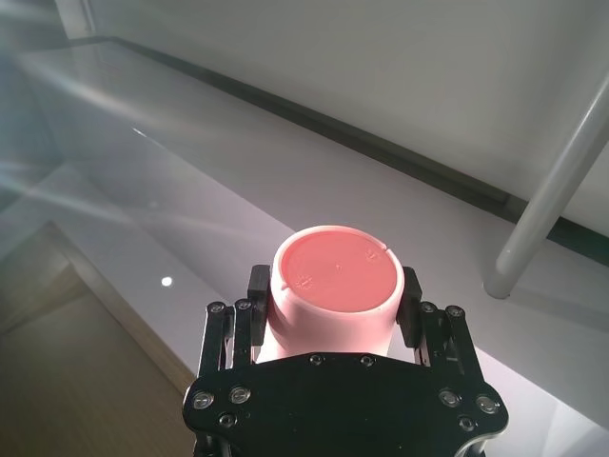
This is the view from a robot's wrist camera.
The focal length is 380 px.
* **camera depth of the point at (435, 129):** 85.1 cm.
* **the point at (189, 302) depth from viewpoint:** 129.2 cm.
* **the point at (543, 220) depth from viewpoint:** 56.6 cm.
